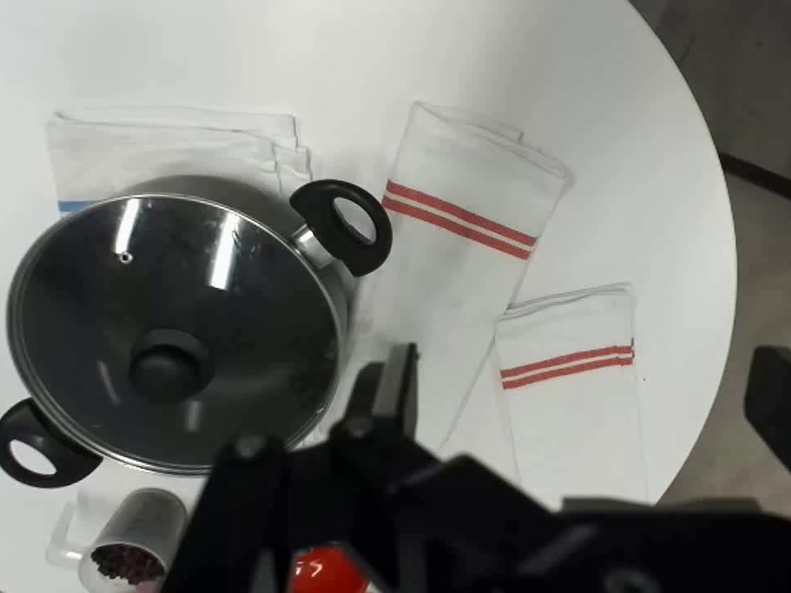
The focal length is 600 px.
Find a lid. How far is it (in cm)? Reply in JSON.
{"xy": [174, 326], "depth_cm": 44.5}
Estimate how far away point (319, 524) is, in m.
0.11
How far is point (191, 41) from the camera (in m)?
0.48
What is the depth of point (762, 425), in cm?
15.4
